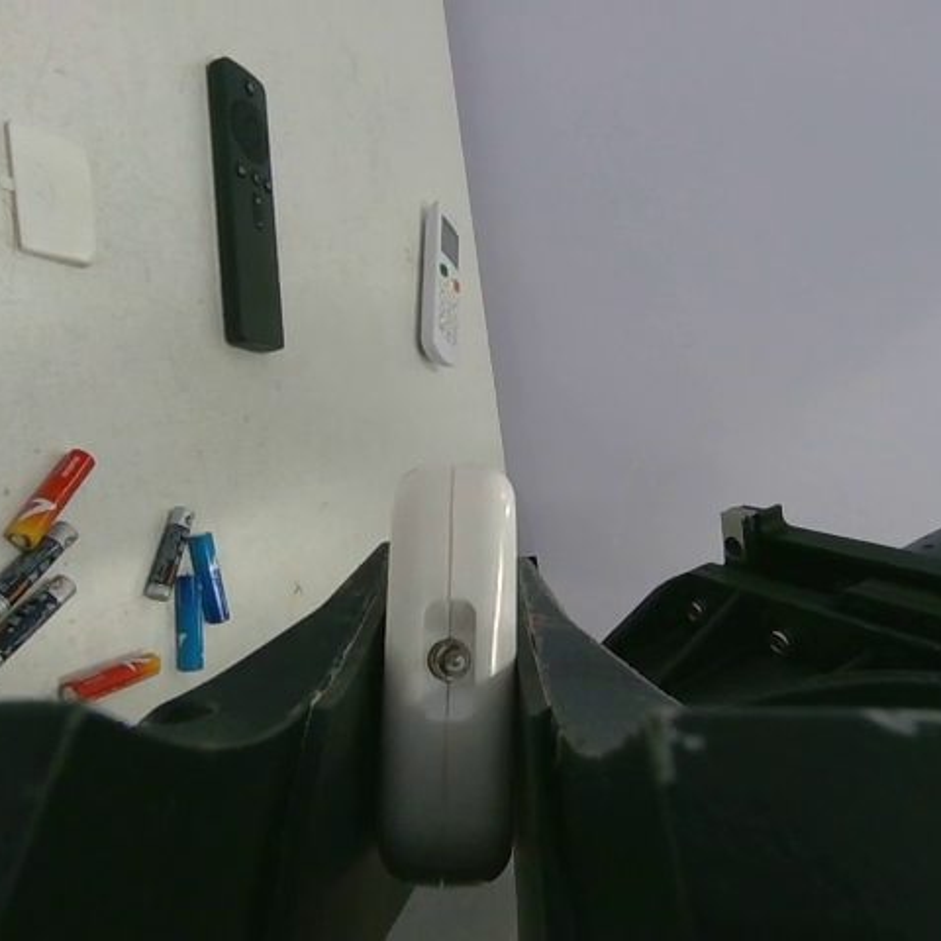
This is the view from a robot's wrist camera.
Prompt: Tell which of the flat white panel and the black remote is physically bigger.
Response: black remote

